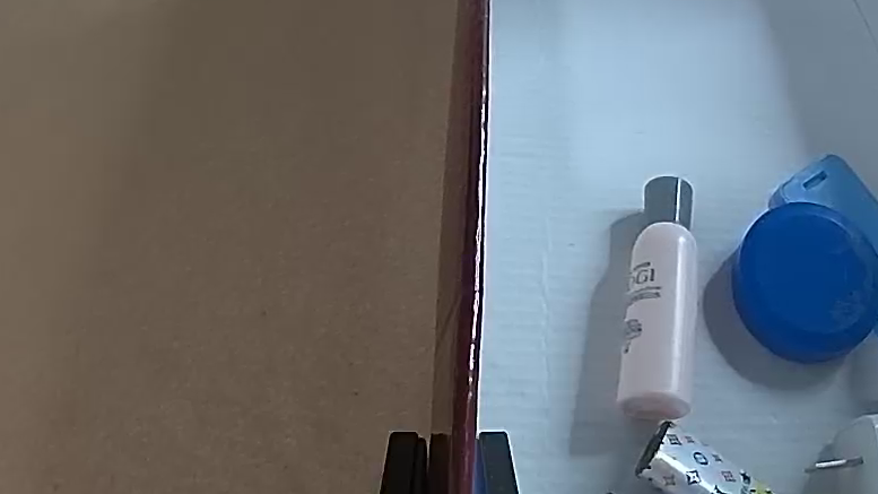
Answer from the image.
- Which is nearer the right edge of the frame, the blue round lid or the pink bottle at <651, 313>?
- the blue round lid
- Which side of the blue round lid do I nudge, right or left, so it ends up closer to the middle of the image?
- right
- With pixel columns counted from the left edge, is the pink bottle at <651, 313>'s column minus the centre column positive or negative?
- positive
